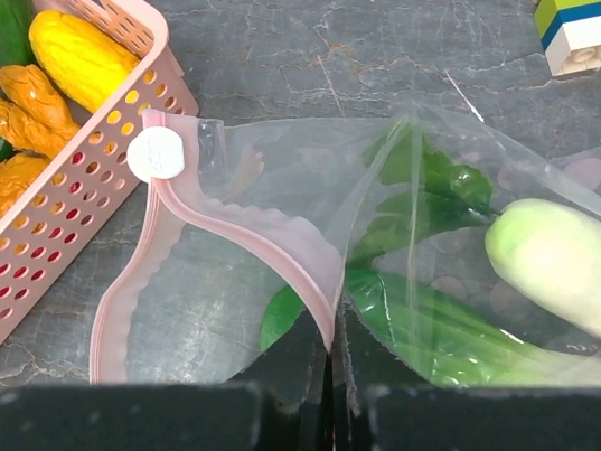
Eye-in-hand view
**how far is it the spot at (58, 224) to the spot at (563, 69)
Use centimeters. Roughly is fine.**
33

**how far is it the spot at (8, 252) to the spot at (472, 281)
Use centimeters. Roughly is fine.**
26

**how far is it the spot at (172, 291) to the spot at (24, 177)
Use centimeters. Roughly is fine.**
12

